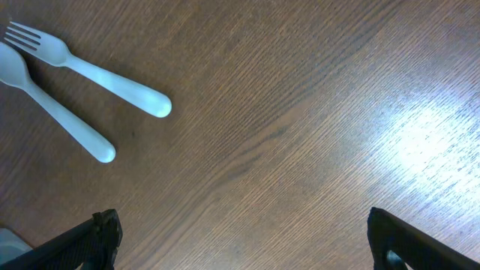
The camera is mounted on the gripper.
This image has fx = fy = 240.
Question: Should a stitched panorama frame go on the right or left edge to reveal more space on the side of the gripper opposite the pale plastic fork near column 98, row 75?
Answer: Right

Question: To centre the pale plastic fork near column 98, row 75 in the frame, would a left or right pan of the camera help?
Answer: Left

